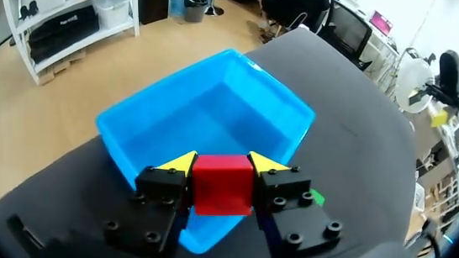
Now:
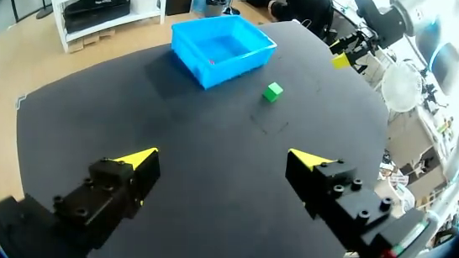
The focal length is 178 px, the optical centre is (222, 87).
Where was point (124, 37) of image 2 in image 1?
[97, 58]
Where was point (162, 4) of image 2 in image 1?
[135, 13]
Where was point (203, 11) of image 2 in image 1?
[182, 14]
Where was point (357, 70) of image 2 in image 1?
[362, 68]
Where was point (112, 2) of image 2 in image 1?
[78, 20]
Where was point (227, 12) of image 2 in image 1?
[209, 13]
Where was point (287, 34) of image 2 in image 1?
[302, 55]
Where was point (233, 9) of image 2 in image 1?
[216, 8]
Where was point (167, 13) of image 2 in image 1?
[142, 23]
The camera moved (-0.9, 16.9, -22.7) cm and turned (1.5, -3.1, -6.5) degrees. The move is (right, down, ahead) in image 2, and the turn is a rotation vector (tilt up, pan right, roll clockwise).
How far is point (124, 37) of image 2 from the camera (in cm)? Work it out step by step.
Match in image 1: (97, 58)
Lens distortion: too large to triangulate
Depth ≈ 149.2 cm
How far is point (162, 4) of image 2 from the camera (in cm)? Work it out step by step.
Match in image 1: (135, 13)
Lens distortion: too large to triangulate
Depth ≈ 166.4 cm
